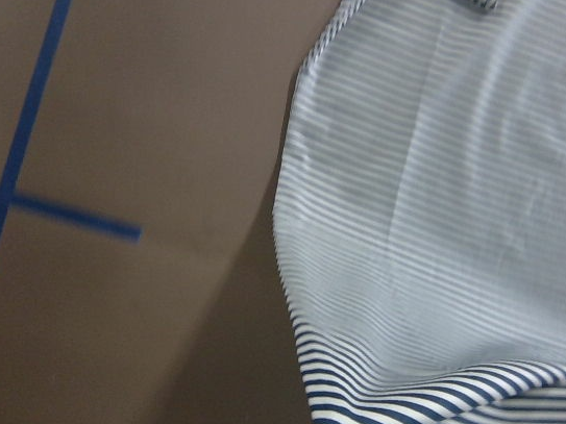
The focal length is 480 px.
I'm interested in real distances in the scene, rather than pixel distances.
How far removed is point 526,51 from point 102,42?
1.029 feet

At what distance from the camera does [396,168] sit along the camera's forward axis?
1.145 feet

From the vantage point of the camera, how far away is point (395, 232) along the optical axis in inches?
13.60

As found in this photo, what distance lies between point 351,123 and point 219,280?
0.147 metres

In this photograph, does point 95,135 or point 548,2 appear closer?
point 95,135

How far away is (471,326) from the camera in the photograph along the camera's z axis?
33.4 centimetres

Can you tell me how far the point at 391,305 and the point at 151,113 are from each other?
0.704 feet

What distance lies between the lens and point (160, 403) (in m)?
0.322

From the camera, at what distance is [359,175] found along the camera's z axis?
13.74 inches

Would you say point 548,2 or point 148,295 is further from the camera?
point 548,2

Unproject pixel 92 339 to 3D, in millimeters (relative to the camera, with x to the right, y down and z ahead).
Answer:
(-127, 85, 325)

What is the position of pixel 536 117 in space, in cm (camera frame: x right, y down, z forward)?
(18.8, -7.1, 35.7)

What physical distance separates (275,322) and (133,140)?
0.161 metres

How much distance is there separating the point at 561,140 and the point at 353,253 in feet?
0.583

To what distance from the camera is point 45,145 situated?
1.111ft

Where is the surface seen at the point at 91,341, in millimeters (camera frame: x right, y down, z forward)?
(-128, 86, 325)

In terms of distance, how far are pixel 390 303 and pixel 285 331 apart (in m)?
0.074

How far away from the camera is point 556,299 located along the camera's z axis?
34.4 cm

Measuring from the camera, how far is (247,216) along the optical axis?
34.0 cm

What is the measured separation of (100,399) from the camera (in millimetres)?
321

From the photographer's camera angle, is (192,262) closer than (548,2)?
Yes
